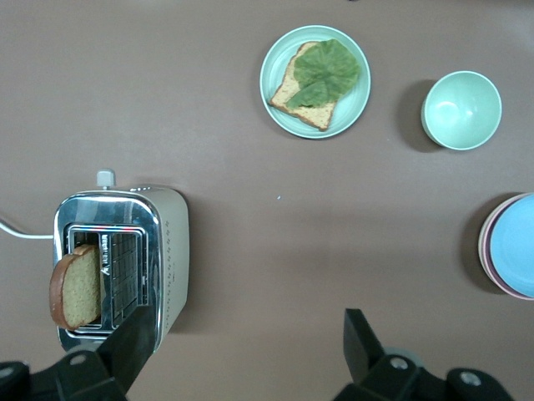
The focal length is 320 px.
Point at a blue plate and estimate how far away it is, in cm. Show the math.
Location: (517, 246)
Opposite edges: (511, 205), (511, 287)
Size in the image = 287 - 205 = 82 px
Actual size ~ 15.3 cm
Depth = focal length * actual size / size in the image = 320 * 15.3 / 82 = 59.7 cm
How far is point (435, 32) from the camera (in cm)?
59.1
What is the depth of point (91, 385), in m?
0.088
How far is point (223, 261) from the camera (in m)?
0.627
